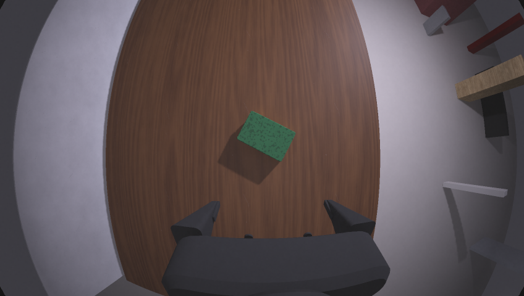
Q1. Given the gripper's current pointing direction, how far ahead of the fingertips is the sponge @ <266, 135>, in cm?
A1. 19.5

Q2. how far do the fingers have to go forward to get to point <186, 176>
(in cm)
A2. 20.8

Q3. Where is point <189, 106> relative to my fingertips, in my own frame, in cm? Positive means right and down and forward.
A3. -16.9, -5.6, 26.5

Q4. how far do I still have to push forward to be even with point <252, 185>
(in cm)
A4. 19.1

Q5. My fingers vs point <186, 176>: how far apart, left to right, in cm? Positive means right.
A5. -17.1

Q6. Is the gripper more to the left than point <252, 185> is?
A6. no

